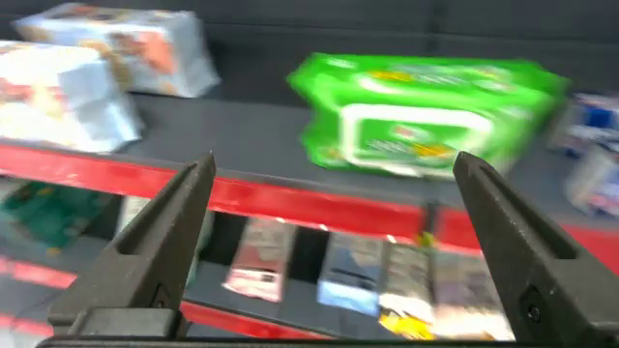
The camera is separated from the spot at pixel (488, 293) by 635 millimetres.
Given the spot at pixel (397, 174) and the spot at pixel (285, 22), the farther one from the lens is the spot at pixel (285, 22).
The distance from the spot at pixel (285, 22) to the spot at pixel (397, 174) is 341 millimetres.
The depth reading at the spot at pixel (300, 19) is 514 millimetres.
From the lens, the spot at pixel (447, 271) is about 678 millimetres away.
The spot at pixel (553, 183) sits 329 millimetres from the camera.
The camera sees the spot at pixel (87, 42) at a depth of 428 millimetres.
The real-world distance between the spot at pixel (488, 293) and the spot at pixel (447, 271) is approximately 85 millimetres.
